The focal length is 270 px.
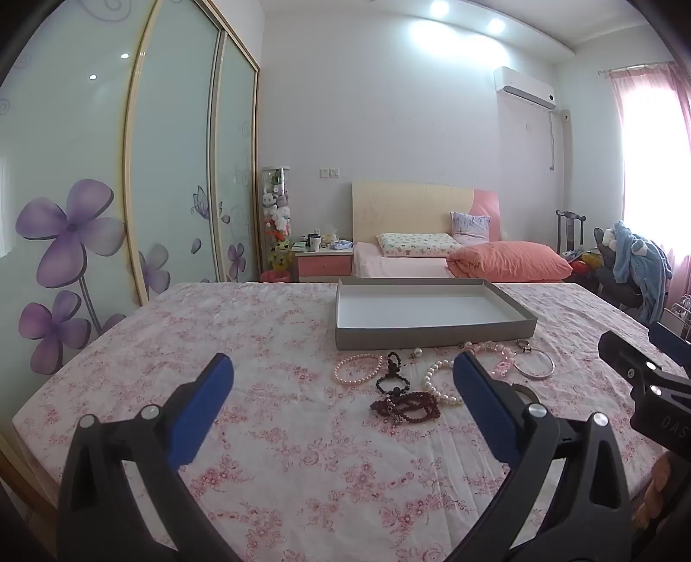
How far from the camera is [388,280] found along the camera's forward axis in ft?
1.762

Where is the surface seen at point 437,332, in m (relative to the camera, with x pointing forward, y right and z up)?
(0.342, 0.126, -0.068)

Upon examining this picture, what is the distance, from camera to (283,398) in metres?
0.262

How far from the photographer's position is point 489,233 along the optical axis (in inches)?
89.58

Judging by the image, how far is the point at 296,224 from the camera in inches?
93.76

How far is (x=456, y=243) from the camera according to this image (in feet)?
6.589

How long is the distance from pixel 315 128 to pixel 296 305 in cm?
216.8

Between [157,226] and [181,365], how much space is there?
97.2cm

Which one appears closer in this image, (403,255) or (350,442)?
(350,442)

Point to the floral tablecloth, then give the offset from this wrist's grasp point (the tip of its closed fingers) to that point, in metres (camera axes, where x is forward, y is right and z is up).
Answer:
[242,342], offset (0.237, -0.151, -0.054)

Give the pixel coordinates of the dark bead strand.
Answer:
[406, 405]

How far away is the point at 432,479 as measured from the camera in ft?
0.534

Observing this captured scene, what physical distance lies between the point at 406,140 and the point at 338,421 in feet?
8.099

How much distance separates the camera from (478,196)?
88.74 inches

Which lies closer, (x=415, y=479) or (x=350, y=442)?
(x=415, y=479)

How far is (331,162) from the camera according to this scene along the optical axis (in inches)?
87.30

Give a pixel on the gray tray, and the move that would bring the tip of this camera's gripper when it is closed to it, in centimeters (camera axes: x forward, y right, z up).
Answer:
(432,335), offset (21.3, 12.0, -3.8)

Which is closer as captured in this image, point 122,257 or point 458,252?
point 122,257

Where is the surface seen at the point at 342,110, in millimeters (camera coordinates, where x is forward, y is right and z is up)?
(2058, -16, 1562)

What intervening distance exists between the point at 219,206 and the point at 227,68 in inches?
41.71
